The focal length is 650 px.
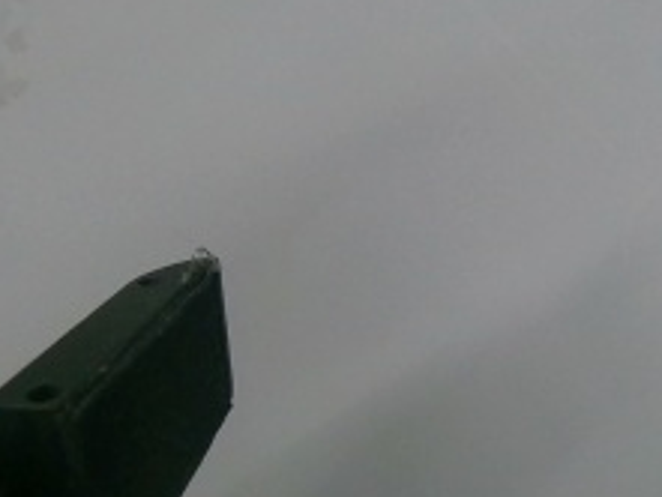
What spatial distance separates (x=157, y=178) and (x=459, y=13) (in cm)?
10.0

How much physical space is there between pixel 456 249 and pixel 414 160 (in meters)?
0.030

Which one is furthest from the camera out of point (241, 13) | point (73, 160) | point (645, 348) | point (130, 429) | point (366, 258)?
point (241, 13)

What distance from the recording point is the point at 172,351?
0.083 m

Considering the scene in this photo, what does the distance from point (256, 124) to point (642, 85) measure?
0.352 ft

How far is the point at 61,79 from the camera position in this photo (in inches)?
8.22

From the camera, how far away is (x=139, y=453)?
0.076m

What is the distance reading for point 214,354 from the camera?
9.5cm

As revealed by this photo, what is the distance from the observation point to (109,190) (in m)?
0.183

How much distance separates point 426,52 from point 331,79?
0.029 metres

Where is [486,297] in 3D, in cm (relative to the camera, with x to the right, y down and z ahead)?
(3.6, 1.1, 14.5)

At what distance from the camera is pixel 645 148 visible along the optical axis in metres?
0.157

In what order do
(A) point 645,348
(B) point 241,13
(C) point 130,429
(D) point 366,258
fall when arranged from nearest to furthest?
(C) point 130,429 → (A) point 645,348 → (D) point 366,258 → (B) point 241,13

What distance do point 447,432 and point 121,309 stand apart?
73 mm

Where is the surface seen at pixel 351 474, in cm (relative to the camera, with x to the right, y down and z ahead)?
(0.5, 4.5, 13.0)

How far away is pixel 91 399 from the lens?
68 mm

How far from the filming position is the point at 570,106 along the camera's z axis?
16.9 cm

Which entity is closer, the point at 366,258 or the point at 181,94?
the point at 366,258

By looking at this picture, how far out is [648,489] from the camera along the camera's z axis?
0.381ft

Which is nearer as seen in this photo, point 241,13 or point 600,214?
point 600,214

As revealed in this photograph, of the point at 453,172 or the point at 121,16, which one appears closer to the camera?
the point at 453,172

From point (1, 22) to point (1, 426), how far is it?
0.199 meters

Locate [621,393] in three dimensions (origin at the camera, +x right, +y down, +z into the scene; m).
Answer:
(0.060, 0.030, 0.127)
